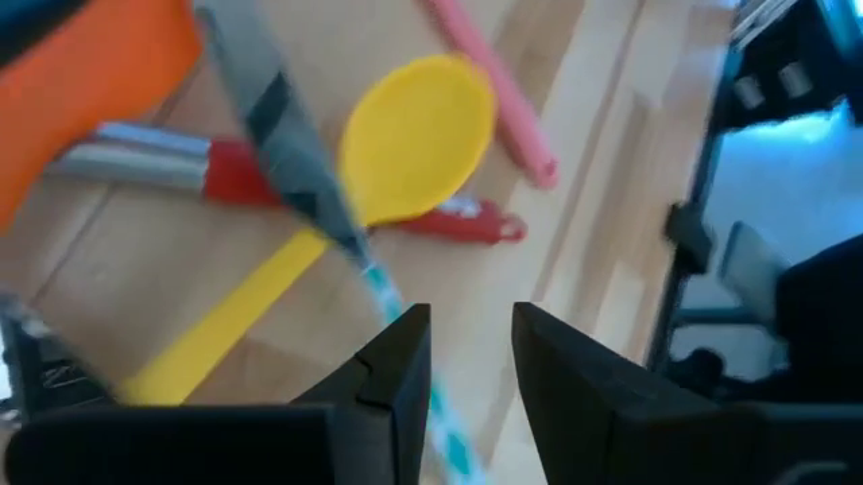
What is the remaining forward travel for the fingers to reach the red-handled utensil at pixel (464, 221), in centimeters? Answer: 6.8 centimeters
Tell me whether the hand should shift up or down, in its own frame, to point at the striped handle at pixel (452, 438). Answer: down
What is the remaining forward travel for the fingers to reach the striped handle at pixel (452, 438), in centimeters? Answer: 3.8 centimeters
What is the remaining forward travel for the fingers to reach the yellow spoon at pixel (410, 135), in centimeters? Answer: 5.0 centimeters
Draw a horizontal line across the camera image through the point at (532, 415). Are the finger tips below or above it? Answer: above
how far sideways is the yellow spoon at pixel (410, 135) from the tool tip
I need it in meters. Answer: left 0.018 meters
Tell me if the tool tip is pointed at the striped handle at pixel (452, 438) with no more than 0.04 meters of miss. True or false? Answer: false
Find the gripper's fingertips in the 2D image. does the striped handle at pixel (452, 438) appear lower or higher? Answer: lower
